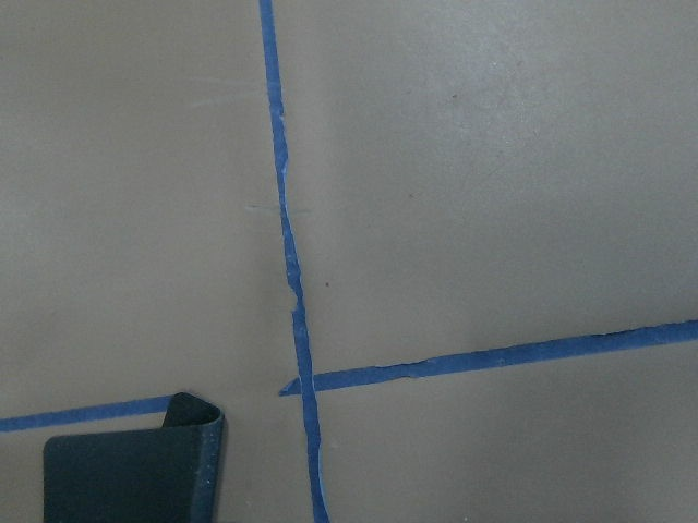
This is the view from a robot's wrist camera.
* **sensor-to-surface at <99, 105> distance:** 39.2 cm
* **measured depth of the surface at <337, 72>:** 33.3 cm
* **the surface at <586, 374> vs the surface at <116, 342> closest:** the surface at <586, 374>
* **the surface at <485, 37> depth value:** 30.7 cm
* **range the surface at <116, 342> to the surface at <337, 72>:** 24.0 cm
